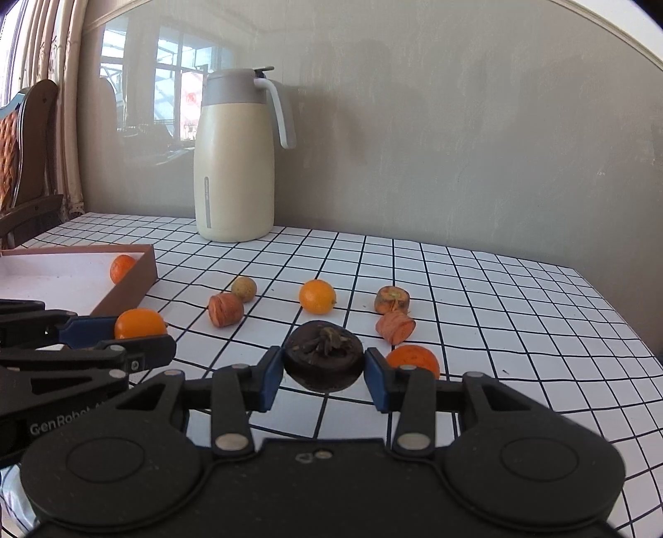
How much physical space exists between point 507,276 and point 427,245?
0.478ft

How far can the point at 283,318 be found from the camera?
0.294 metres

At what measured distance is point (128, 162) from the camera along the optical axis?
0.585 meters

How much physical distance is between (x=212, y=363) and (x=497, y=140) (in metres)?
0.532

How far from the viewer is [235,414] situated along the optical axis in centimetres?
6.7

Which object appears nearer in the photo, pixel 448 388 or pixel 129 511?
pixel 129 511

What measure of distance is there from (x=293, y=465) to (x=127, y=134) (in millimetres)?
776

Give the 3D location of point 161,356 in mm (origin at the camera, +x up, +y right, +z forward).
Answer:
(-42, -90, 151)

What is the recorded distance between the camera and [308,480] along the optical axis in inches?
1.85

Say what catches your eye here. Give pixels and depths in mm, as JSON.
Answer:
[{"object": "checked tabletop", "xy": [476, 298], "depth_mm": 348}]

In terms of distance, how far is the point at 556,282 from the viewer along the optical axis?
1.322 ft

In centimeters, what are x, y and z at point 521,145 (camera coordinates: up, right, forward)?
(23.8, 34.4, 42.2)

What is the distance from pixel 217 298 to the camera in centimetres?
26.7

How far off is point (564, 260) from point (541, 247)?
69 mm

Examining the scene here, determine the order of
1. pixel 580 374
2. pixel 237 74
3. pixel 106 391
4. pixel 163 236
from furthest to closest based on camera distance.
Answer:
1. pixel 163 236
2. pixel 237 74
3. pixel 580 374
4. pixel 106 391

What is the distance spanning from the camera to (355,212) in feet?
1.772

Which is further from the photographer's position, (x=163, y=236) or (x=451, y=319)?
(x=163, y=236)

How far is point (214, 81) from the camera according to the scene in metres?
0.365
